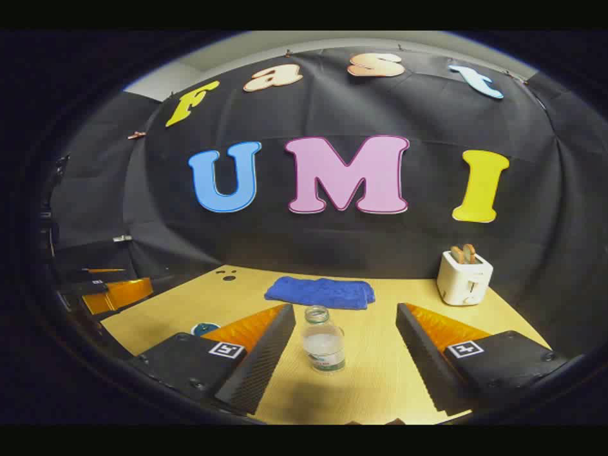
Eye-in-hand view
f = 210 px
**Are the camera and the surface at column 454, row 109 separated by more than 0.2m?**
Yes.

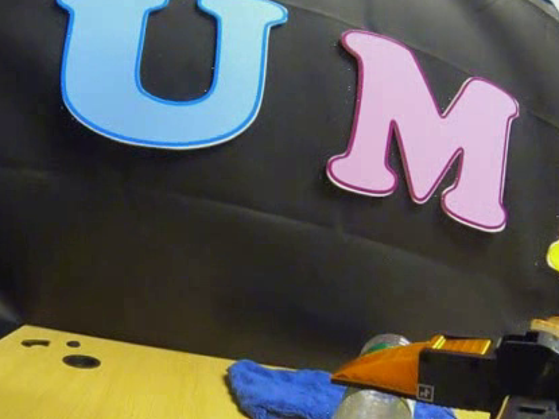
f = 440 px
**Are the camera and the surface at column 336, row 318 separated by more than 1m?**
No.

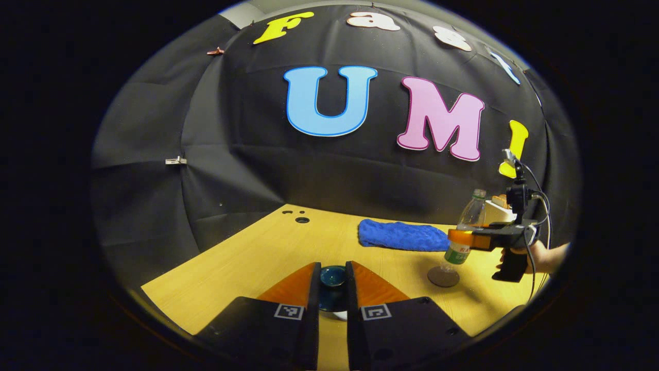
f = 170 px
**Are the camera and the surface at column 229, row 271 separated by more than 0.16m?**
Yes.

